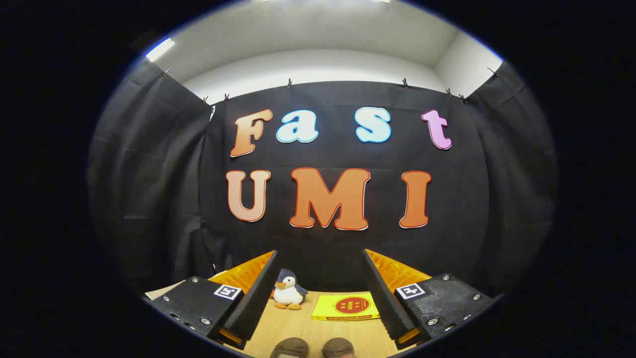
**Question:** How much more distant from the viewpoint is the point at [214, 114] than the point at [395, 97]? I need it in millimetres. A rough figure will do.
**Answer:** 243 millimeters

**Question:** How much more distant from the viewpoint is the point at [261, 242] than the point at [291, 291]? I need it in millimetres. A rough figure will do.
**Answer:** 344 millimeters

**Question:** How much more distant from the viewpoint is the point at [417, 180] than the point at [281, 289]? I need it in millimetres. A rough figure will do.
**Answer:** 218 millimeters

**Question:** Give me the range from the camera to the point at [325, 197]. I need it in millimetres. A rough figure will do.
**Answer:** 759 millimeters

